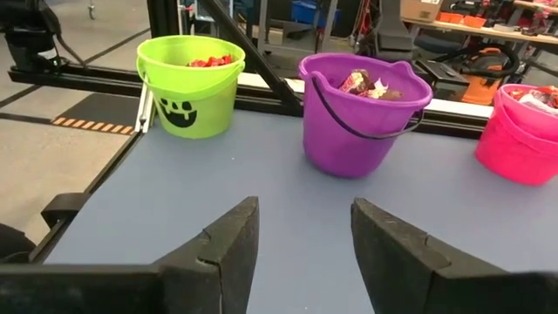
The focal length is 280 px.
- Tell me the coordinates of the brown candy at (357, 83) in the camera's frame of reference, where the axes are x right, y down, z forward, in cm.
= (10.3, -9.9, 37.4)
